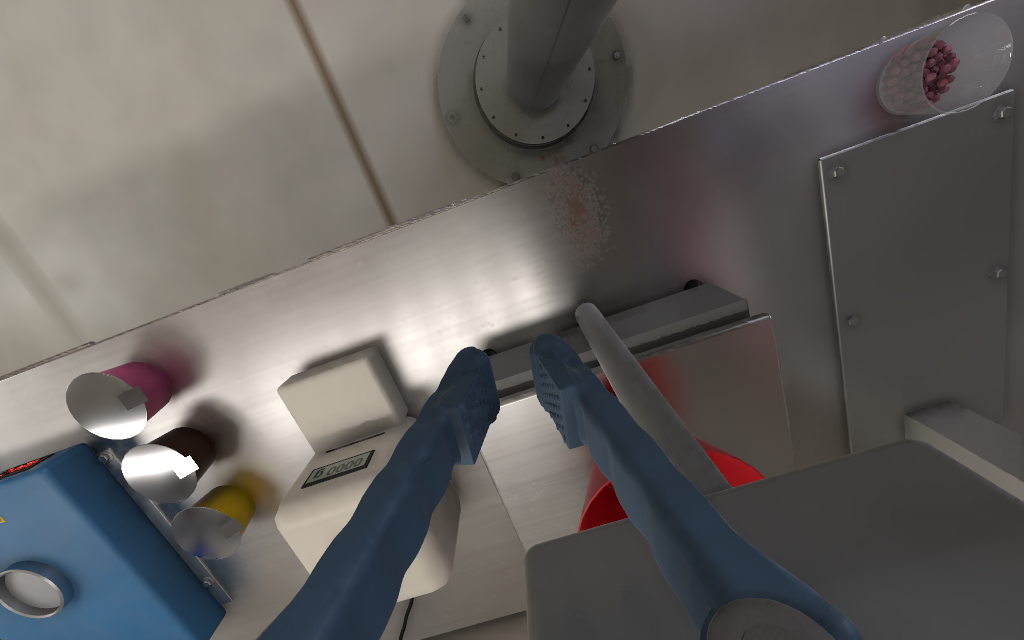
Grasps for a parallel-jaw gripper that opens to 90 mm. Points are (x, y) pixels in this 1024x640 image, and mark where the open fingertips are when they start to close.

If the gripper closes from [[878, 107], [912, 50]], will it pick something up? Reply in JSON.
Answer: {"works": false, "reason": "finger_hits_object"}

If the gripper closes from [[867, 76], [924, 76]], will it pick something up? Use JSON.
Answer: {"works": true}

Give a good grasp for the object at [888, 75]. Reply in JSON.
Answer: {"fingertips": [[883, 116], [934, 24]]}

